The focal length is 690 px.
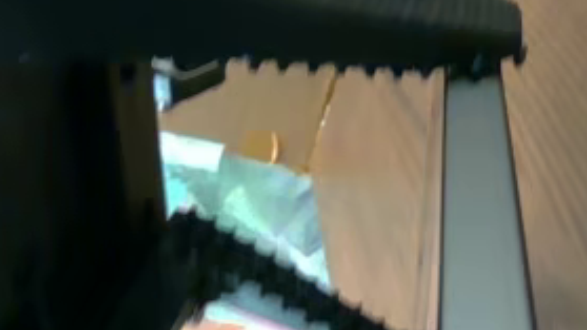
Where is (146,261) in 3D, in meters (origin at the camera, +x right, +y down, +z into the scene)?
(-0.034, 0.023, 0.166)

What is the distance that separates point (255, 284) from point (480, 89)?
9.2cm

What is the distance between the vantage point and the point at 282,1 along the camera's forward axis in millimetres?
85

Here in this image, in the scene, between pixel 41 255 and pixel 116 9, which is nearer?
pixel 116 9

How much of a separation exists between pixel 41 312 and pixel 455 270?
0.107 meters

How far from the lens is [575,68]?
1.058 ft

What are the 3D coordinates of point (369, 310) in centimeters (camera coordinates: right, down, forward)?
(6.0, 11.5, 53.1)

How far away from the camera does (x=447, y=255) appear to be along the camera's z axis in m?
0.060

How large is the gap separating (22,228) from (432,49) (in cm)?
7.6

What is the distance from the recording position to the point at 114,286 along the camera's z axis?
161mm

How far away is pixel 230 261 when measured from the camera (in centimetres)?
16.8

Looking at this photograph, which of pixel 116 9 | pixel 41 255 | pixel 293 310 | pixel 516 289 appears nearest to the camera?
pixel 516 289

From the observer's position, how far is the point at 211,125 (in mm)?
837

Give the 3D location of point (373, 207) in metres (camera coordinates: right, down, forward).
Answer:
(0.068, 0.036, 0.572)

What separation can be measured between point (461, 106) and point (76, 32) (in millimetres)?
46

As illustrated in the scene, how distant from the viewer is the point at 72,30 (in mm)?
83

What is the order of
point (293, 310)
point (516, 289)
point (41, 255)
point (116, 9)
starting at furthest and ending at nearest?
point (293, 310) → point (41, 255) → point (116, 9) → point (516, 289)

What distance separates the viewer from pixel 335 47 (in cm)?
8.8

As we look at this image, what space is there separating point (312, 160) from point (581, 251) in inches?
21.96

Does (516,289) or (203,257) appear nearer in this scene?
(516,289)

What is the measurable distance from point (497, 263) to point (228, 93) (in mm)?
764

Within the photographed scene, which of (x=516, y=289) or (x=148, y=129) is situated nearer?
(x=516, y=289)

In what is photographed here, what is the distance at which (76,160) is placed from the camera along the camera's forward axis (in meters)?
0.143
